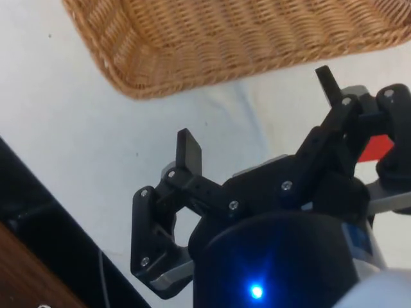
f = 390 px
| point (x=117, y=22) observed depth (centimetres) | 39 |
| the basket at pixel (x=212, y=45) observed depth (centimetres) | 40 |
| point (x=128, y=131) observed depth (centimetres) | 52 |
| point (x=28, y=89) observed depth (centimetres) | 49 |
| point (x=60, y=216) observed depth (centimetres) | 75 |
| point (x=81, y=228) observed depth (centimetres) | 68 |
